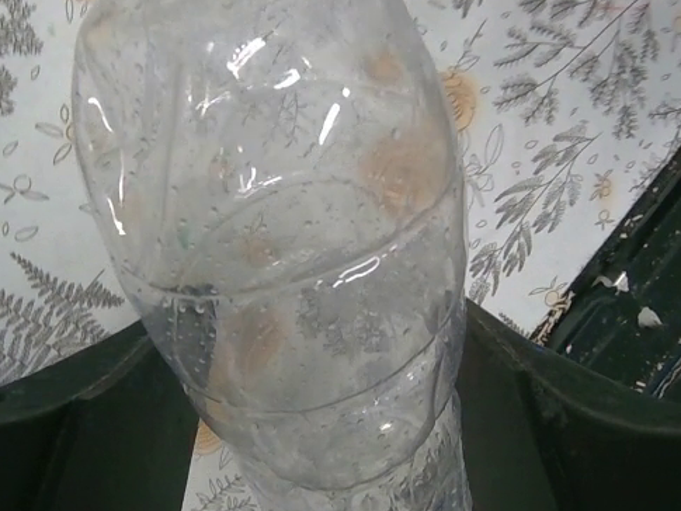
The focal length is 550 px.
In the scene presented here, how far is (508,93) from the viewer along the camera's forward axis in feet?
0.883

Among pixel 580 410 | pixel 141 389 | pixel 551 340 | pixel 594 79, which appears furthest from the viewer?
pixel 551 340

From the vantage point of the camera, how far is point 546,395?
0.265ft

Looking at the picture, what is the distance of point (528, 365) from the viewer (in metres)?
0.094

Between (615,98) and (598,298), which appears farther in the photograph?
(598,298)

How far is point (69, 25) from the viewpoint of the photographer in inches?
8.69

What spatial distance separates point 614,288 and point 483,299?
3.20 inches

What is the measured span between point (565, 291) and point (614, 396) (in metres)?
0.227

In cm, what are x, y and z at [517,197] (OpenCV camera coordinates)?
(8.9, -3.0, 27.8)

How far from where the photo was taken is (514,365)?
0.308ft

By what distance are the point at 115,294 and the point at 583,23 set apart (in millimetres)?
261

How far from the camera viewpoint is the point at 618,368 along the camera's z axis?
312 mm

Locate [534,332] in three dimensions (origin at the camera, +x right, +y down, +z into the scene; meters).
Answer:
(0.103, 0.041, 0.296)

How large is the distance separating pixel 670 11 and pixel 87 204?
0.305 meters

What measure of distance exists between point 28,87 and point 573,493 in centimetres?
23.9

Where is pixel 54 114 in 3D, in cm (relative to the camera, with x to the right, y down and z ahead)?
(-11.9, -5.9, 22.4)

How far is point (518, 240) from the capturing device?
282 mm

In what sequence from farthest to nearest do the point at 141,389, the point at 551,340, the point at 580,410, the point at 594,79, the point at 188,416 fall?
the point at 551,340, the point at 594,79, the point at 188,416, the point at 141,389, the point at 580,410

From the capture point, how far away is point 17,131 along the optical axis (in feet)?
0.728

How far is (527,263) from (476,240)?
0.031m

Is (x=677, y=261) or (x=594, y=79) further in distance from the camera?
(x=677, y=261)

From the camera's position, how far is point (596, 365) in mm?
310

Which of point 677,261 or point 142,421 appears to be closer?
point 142,421
